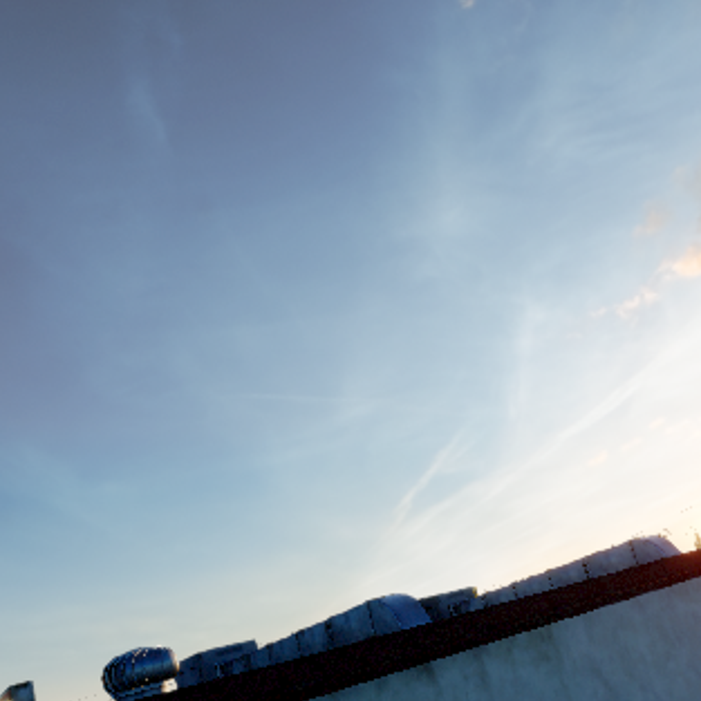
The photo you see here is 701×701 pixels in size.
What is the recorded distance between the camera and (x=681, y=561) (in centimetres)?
665

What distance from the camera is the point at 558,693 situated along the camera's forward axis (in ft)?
17.5

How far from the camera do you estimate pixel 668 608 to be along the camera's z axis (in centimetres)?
637

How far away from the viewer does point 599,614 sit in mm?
5932

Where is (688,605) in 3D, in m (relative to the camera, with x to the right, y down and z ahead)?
(3.39, 2.61, 6.52)

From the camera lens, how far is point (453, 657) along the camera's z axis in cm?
509

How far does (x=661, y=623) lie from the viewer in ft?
20.5

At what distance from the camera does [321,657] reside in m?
4.58

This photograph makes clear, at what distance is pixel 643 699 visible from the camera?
225 inches

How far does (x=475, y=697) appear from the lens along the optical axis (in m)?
5.01
